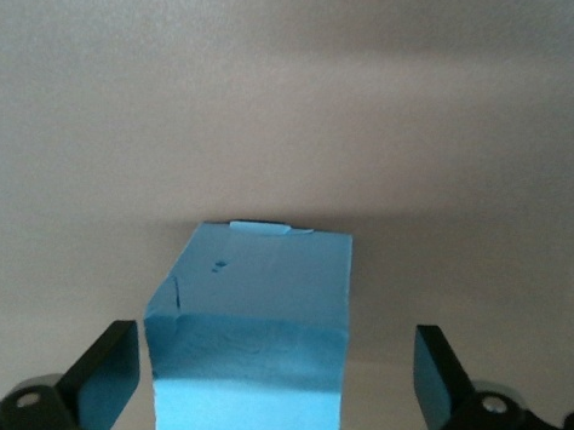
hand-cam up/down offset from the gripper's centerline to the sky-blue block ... 1 inch up
